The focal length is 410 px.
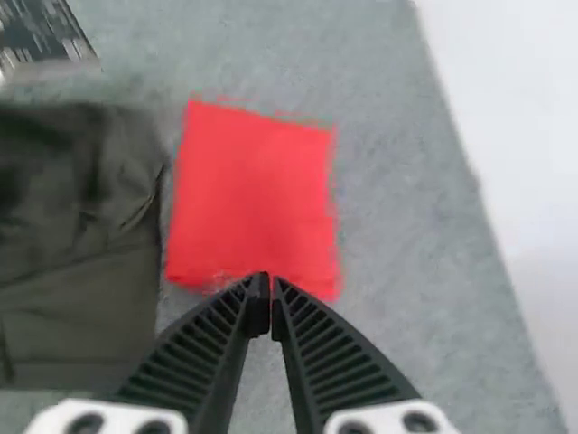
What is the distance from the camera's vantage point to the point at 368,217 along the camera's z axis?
1.387 ft

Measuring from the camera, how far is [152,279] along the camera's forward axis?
0.307 meters

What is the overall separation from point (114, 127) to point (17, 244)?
115 mm

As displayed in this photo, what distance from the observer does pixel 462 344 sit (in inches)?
16.67

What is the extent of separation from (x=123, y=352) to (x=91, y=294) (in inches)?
1.81

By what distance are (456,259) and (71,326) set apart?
0.380 metres

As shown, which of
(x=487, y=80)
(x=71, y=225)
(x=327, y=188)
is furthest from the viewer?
(x=487, y=80)

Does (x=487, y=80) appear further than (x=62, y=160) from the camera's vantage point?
Yes

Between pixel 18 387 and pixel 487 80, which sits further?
pixel 487 80

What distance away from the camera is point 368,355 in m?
0.093

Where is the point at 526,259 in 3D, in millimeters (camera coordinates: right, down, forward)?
(266, 50, 477)

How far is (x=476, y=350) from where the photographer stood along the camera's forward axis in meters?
0.429

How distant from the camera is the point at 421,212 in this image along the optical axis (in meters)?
0.460

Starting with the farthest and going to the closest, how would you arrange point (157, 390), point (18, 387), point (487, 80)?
1. point (487, 80)
2. point (18, 387)
3. point (157, 390)

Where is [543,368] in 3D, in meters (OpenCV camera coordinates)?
(0.280, 0.172, 0.465)

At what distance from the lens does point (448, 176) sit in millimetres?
502

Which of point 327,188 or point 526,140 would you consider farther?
point 526,140

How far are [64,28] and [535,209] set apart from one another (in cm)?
47.8

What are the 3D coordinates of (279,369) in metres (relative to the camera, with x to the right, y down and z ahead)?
(-0.015, 0.122, 0.328)

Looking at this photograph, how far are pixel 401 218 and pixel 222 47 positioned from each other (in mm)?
257

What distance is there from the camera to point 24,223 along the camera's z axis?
0.922 feet

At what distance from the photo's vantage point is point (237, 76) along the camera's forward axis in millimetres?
406

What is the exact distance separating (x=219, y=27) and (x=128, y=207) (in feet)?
0.712
